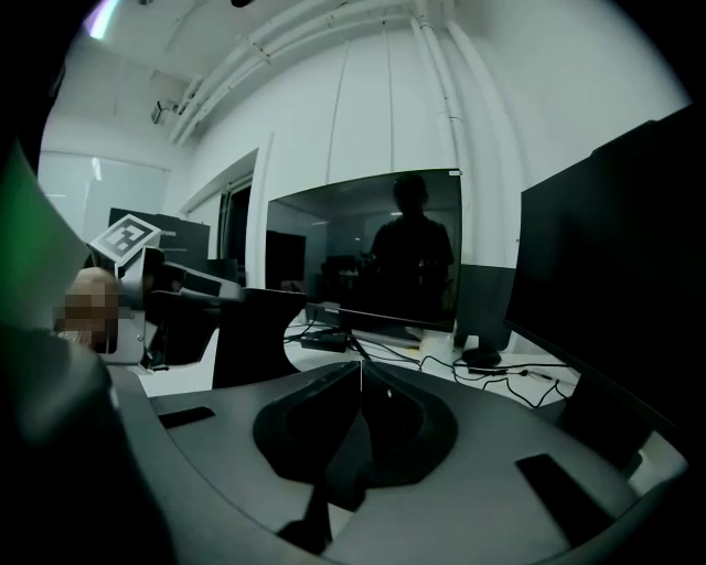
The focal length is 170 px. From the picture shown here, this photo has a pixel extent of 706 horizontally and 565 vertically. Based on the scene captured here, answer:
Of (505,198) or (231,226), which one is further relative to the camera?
(231,226)

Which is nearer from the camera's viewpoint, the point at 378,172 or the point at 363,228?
the point at 363,228

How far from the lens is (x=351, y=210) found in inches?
16.05

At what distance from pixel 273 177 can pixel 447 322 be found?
3.628 ft

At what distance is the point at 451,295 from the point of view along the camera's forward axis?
0.329 metres

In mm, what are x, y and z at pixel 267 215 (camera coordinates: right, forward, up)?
(-345, 544, 243)

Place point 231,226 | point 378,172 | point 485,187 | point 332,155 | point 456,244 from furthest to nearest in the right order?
1. point 231,226
2. point 332,155
3. point 378,172
4. point 485,187
5. point 456,244

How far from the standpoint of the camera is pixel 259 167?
0.833m

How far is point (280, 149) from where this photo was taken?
789mm

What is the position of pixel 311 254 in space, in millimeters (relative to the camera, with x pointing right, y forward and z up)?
(-144, 471, 79)

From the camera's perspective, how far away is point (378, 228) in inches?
15.06

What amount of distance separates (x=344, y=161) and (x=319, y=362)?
31.09 inches

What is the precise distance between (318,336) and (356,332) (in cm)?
13.4

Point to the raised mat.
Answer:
(250, 332)

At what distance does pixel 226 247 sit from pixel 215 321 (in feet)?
5.537

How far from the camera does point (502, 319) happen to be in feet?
1.206

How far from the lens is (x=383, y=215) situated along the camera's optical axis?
0.375m

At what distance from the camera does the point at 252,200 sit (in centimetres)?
86.2
